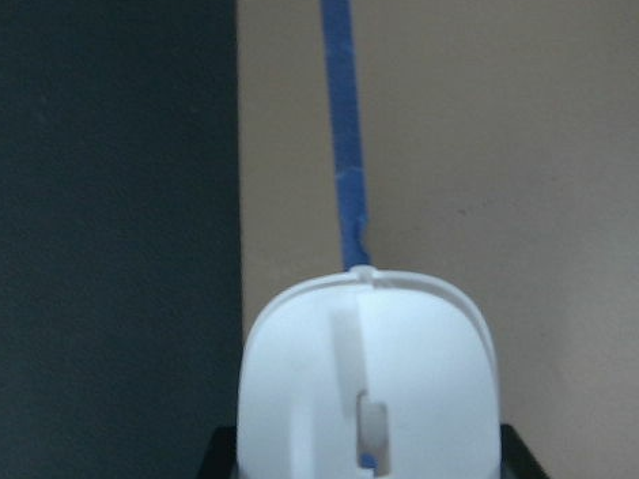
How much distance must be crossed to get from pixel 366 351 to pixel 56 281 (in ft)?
0.414

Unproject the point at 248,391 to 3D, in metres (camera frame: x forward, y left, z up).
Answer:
(0.137, 0.015, -0.033)

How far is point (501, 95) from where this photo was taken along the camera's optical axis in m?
0.220

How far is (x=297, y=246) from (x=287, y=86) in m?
0.055

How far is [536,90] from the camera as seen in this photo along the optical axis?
220 millimetres

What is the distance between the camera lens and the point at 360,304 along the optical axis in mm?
133

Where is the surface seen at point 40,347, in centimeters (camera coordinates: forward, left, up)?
(21.3, 9.4, -3.6)

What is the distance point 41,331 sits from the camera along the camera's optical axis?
0.212 m

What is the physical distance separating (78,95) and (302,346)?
0.126m

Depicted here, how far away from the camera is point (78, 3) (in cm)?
20.3

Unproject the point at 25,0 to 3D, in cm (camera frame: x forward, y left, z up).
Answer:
(20.1, 9.5, 7.7)

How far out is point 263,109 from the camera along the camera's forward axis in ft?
0.698

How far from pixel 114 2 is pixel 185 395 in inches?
5.26

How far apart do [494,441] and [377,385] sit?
0.027 m

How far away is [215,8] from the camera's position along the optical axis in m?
0.207

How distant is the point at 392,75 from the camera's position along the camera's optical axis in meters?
0.215

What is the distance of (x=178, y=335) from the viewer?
21.7 centimetres

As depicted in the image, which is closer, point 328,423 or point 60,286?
point 328,423

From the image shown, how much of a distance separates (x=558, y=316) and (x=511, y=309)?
18 millimetres

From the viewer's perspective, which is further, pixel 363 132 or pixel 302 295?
pixel 363 132

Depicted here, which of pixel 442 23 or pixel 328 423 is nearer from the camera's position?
pixel 328 423
